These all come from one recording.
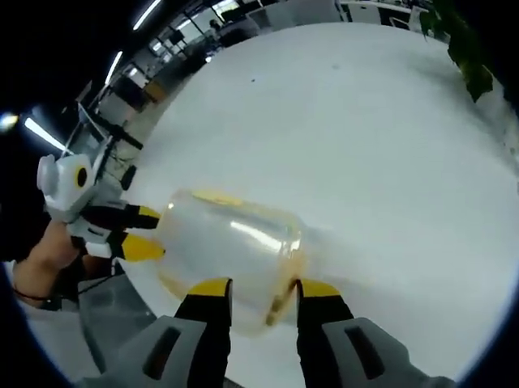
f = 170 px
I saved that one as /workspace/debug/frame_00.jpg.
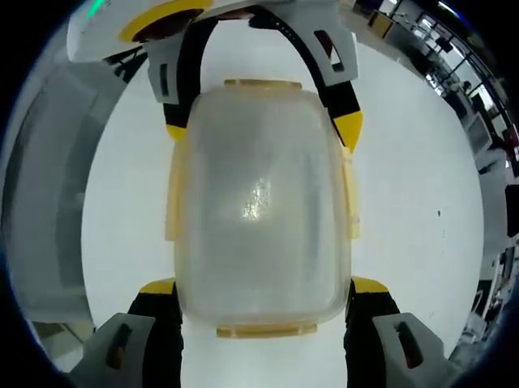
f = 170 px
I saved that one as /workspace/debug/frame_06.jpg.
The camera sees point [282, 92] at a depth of 0.126 m.
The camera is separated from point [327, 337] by 0.141 m.
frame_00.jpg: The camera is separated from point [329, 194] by 0.192 m.
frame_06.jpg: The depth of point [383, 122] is 0.205 m.
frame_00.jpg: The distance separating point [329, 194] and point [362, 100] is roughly 0.186 m.
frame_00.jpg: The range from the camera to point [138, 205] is 0.396 m.
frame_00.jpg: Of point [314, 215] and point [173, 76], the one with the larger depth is point [173, 76].
